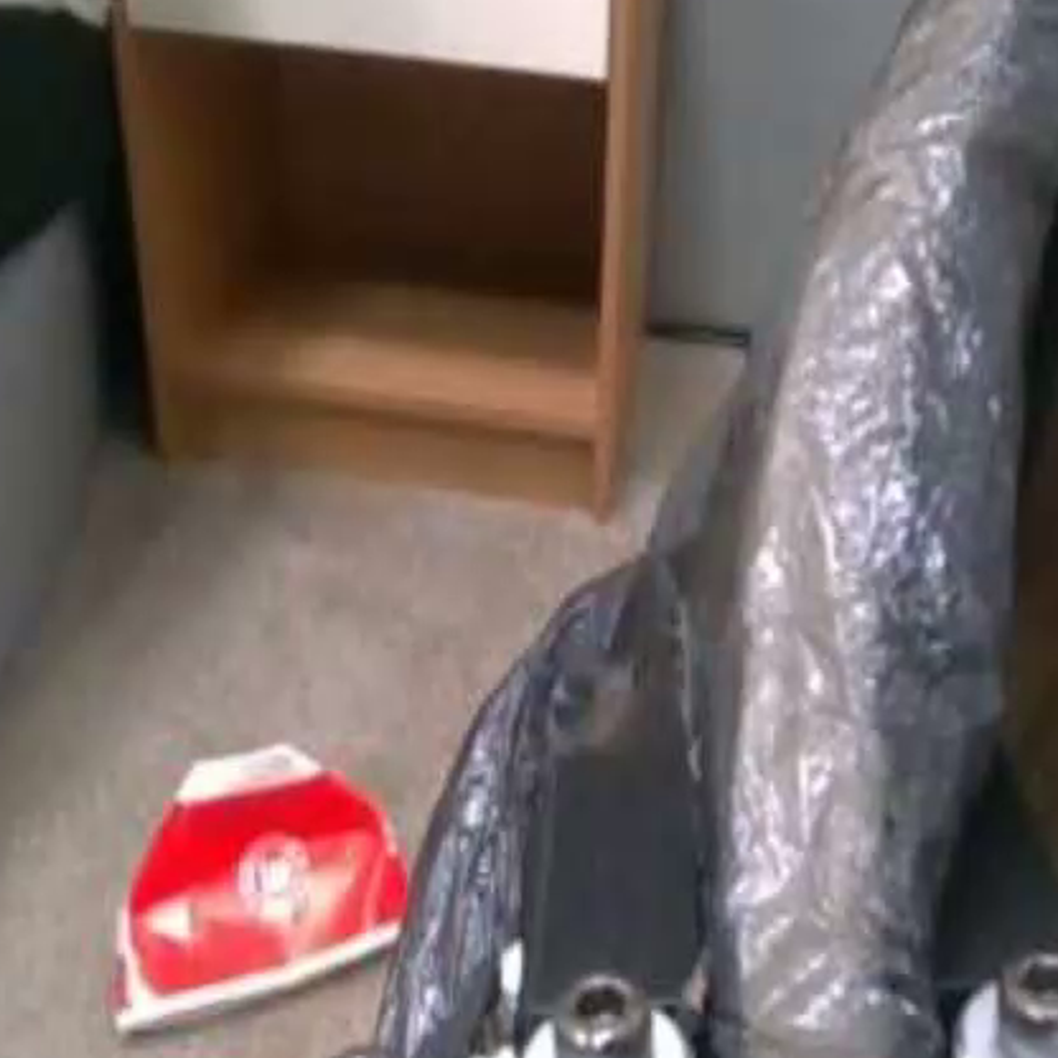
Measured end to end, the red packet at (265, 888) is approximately 146 mm.
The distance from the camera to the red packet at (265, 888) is 683 mm.
